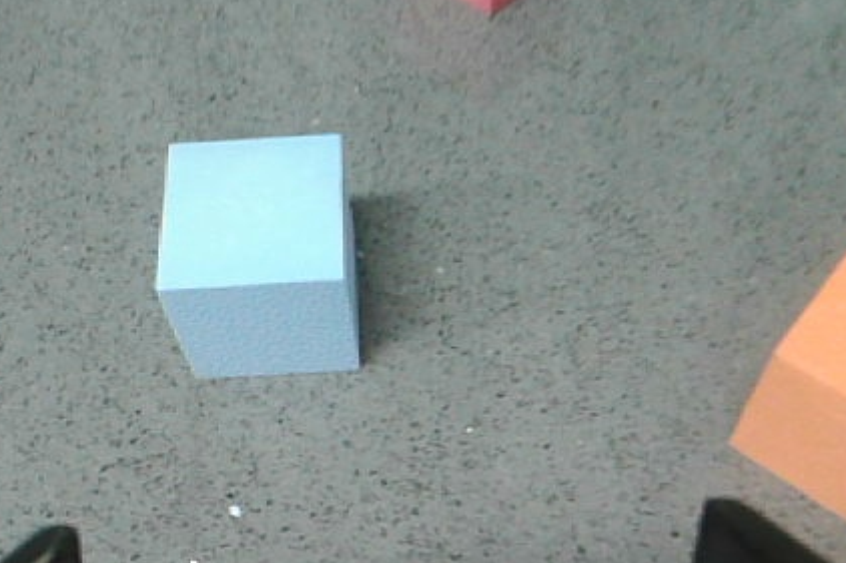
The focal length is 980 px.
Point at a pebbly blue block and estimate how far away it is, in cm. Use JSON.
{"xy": [255, 281], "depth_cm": 30.7}
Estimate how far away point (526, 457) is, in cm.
33.4
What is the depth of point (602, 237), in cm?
38.1
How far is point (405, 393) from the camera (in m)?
0.351
